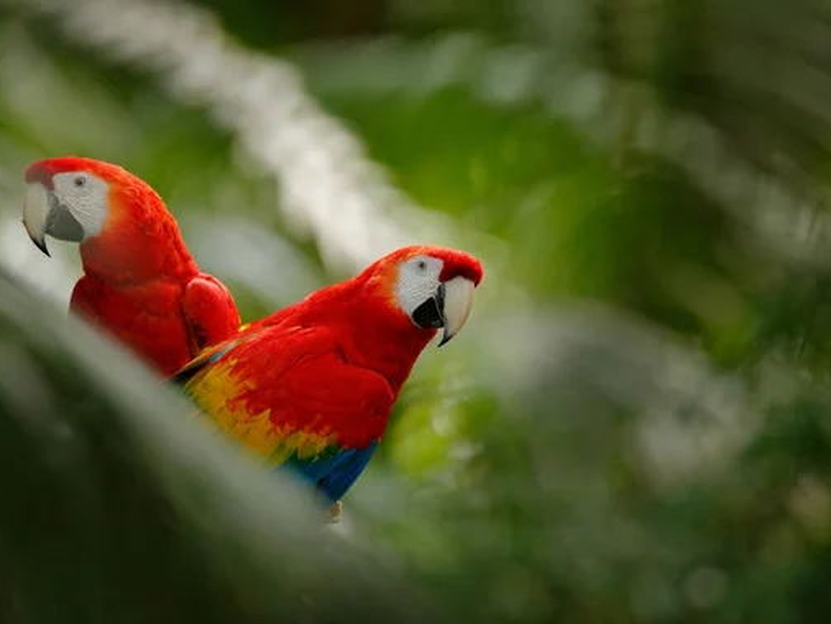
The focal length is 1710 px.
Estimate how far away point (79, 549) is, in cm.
104.1
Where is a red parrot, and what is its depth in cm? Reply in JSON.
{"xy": [332, 365], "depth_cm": 170.2}
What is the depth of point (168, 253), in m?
1.739
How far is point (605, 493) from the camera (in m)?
2.228
